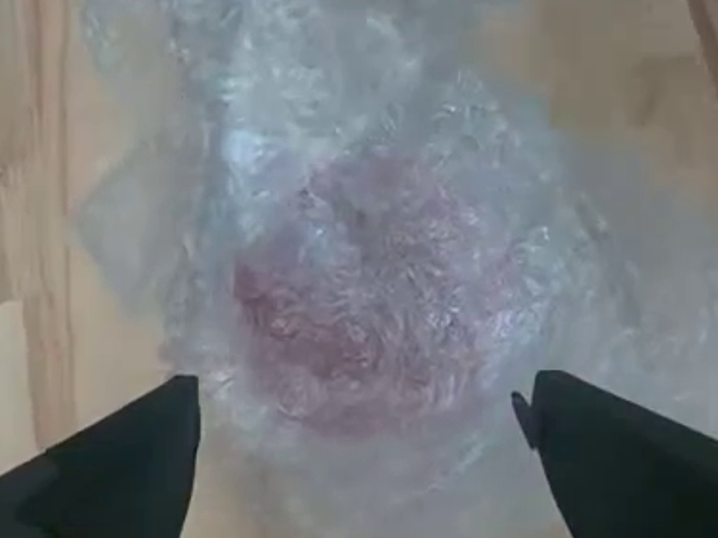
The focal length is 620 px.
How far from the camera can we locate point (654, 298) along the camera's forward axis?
27.4cm

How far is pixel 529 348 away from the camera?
0.884 feet

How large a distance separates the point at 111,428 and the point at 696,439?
0.07m

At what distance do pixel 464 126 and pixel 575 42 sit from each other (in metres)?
0.07

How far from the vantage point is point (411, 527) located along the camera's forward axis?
0.26 meters

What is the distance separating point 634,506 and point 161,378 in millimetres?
224

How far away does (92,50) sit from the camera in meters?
0.29

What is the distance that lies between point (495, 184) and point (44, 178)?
20.8 cm

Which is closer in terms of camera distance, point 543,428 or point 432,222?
point 543,428

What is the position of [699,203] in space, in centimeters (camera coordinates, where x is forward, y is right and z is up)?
(28.2, 14.7, 2.8)

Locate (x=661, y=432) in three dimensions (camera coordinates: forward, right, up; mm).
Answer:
(83, 39, -21)

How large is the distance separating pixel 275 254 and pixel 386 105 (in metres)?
0.09

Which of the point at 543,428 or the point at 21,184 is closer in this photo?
the point at 543,428

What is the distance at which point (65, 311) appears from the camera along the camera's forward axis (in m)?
0.27

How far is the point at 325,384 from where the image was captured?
0.870 ft

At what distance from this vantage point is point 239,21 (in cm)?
29.5

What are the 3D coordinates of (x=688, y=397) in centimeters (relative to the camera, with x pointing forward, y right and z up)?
(26.6, 13.6, -5.4)

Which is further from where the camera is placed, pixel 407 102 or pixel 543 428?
pixel 407 102

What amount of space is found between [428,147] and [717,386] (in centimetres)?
15.8

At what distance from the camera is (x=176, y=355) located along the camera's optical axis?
0.27m

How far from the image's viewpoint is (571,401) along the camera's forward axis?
95mm
